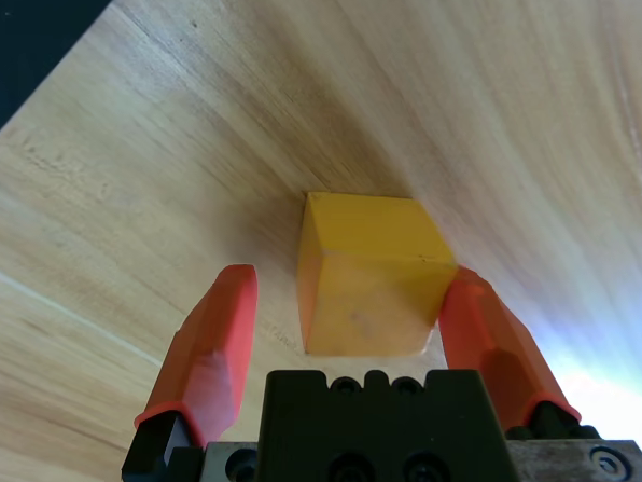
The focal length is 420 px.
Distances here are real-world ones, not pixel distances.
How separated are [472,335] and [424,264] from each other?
23 millimetres

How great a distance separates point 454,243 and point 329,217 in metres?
0.062

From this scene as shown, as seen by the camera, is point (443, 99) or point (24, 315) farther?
point (24, 315)

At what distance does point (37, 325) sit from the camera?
0.519 feet

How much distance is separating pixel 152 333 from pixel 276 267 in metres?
0.058

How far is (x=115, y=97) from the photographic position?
0.120 meters

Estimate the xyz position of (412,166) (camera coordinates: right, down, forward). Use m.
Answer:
(0.031, -0.025, 0.145)

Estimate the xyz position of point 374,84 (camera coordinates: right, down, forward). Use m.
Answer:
(0.016, -0.047, 0.128)

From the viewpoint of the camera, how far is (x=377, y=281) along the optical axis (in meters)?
0.117

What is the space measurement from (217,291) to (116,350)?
0.259 feet

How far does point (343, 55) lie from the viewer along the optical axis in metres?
0.123

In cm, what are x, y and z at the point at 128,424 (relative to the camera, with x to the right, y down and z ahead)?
(-9.1, 8.7, 19.7)

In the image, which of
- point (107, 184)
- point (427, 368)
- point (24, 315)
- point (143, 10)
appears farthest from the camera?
point (427, 368)

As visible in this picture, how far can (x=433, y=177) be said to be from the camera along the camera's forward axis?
148 mm

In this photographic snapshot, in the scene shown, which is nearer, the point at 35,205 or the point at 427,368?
the point at 35,205

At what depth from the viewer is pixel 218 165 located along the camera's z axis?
0.135 m

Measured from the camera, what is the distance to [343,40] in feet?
0.395

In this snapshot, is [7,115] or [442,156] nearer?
[7,115]

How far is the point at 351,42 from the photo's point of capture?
0.397 ft

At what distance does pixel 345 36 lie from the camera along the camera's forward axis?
4.72 inches

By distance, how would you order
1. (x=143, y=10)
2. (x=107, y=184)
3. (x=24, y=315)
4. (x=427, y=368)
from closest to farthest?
(x=143, y=10) → (x=107, y=184) → (x=24, y=315) → (x=427, y=368)

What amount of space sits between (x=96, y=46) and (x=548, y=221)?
0.542ft

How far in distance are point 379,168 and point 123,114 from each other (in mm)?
80
